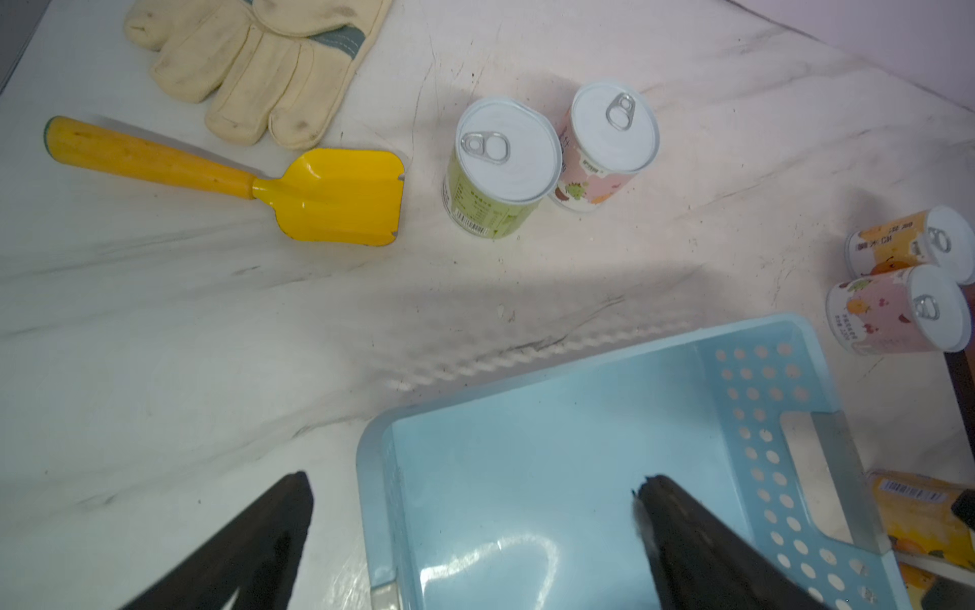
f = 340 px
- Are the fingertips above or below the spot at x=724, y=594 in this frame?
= above
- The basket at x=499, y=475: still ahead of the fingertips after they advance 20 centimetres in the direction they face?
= no
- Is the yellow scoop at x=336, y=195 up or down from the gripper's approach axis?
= up
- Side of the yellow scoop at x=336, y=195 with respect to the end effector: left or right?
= left
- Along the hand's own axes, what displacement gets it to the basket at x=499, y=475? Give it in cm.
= 1.4 right, 12.5 down and 10.2 forward
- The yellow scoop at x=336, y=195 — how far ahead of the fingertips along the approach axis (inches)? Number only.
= 7.6
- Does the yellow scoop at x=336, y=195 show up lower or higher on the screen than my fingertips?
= higher
